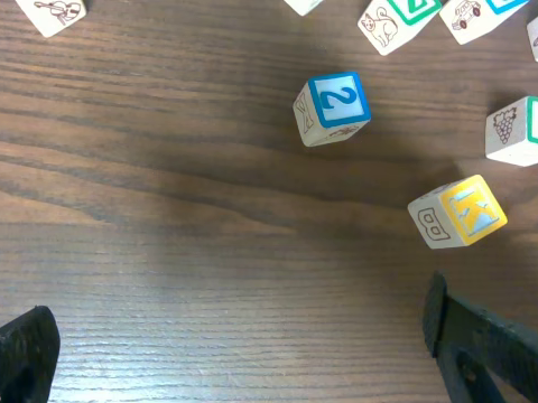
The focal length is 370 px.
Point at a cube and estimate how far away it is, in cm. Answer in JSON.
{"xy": [395, 18], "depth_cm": 21.4}
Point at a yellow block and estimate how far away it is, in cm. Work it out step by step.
Position in the image: (474, 211)
Edge pixels: (458, 184), (487, 235)
Apparent size = √((487 − 458)² + (235 − 184)²) = 59 px
Physical size ≈ 3.0 cm
Distance from the camera = focal length × physical size ÷ apparent size = 370 × 3.0 ÷ 59 = 18.8 cm
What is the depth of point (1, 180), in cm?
19.6
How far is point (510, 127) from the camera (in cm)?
21.8
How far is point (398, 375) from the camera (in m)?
0.200
